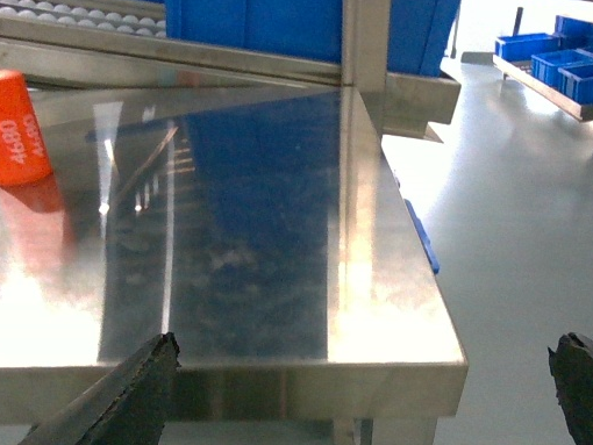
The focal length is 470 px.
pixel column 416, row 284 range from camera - 259 mm.
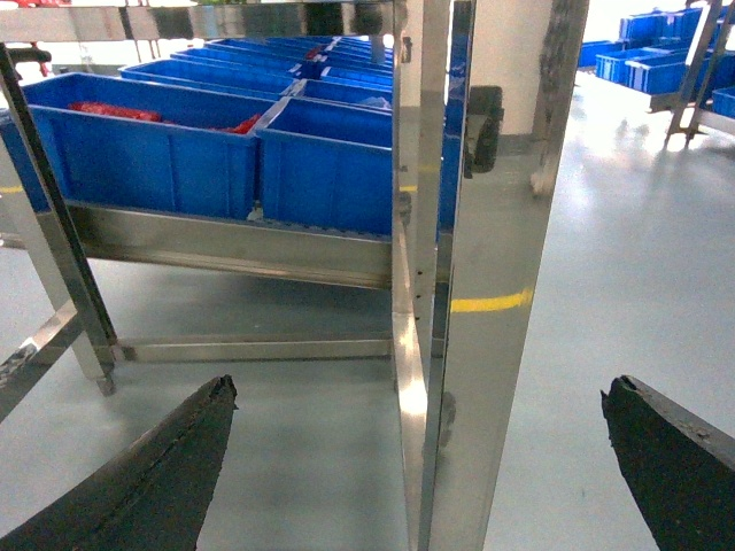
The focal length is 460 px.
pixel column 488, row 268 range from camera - 199 mm.
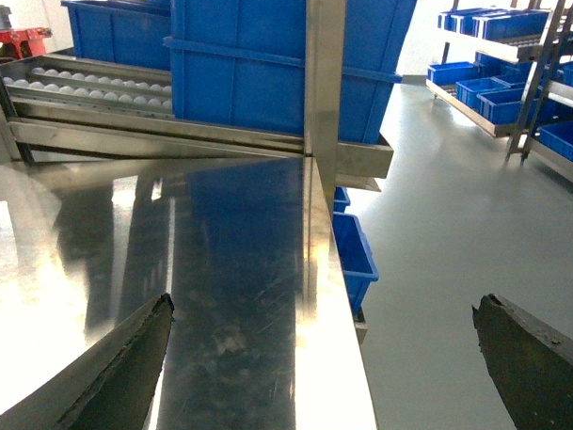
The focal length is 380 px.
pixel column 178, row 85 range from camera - 789 mm.
